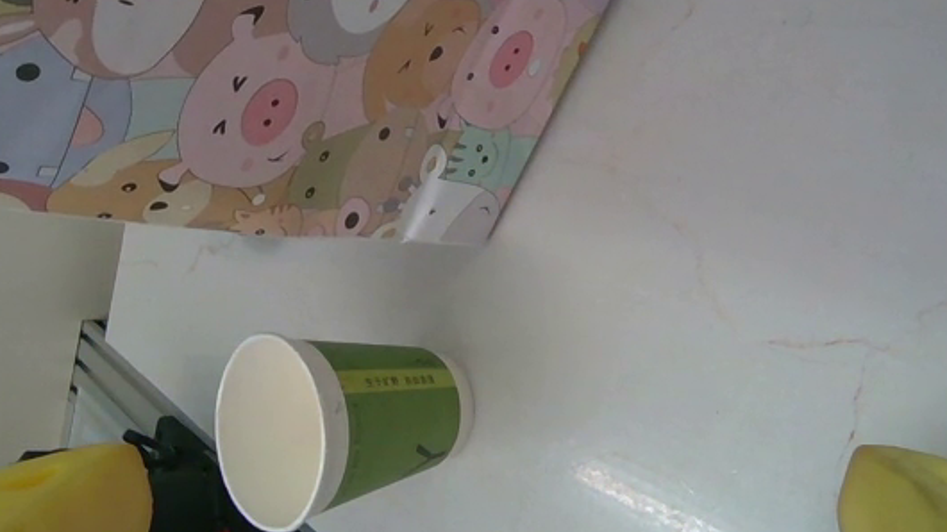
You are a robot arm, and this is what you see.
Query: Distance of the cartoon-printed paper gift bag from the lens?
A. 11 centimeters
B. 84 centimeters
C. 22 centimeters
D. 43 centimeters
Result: C
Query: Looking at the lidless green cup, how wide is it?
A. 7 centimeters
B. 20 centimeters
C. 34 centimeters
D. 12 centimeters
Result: A
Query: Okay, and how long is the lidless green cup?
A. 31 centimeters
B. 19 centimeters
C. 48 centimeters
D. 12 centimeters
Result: D
